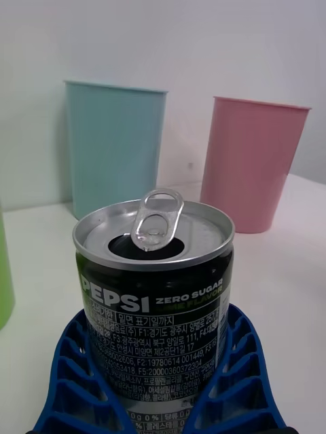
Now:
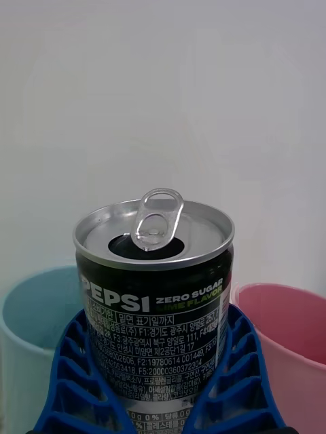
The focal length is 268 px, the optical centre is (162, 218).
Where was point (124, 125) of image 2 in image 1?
out of view
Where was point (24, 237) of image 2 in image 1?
[65, 50]
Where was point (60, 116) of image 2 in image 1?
out of view
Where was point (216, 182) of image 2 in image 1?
[200, 27]
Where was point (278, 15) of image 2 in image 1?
out of view
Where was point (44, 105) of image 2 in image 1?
out of view
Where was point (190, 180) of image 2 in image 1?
[179, 21]
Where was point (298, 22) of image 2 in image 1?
out of view
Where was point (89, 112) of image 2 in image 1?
out of view
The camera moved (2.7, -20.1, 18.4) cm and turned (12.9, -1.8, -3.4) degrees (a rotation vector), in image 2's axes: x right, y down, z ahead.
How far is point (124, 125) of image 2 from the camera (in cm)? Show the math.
Match in image 1: out of view, so can't triangulate
Estimated depth ≈ 32.9 cm
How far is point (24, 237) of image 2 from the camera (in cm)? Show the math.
Match in image 1: (65, 50)
Lens distortion: small
Without the rotation = (65, 50) rotated by (-12.9, 1.8, 3.4) degrees = (91, 121)
Shift in y = 121 - 237 = -116 px
Pixels from centre = 121 - 218 = -97 px
Depth = (focal length × move down - pixels from centre × move ahead) / shift = (268 × (-20.1) - (-97) × 18.4) / (-116) = (-5386.8 - (-1784.8)) / (-116) = -3602 / (-116) = 31.1 cm
